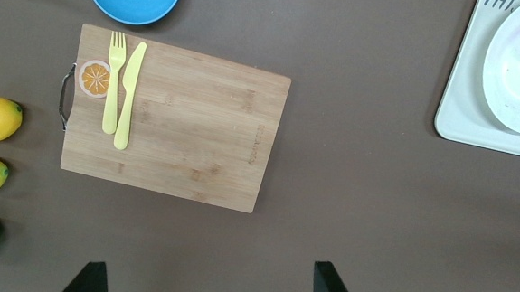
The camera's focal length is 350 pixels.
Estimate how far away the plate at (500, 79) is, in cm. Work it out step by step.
Actual span: about 15.9 cm
Edges: (501, 24), (501, 122)
Span in the image = 122 - 24 = 98 px
Distance = focal length * actual span / span in the image = 350 * 15.9 / 98 = 56.8 cm
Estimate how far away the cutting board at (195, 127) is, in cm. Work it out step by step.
Actual span: about 32.6 cm
Edges: (74, 95), (271, 147)
Span in the image = sqrt((271 - 74)^2 + (147 - 95)^2) = 204 px
Distance = focal length * actual span / span in the image = 350 * 32.6 / 204 = 55.9 cm
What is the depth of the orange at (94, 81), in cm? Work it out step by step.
Actual span: about 5.4 cm
Edges: (94, 61), (94, 96)
Span in the image = 96 - 61 = 35 px
Distance = focal length * actual span / span in the image = 350 * 5.4 / 35 = 54.0 cm
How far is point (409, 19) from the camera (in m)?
0.550
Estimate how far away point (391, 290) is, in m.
0.658
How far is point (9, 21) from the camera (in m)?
0.533
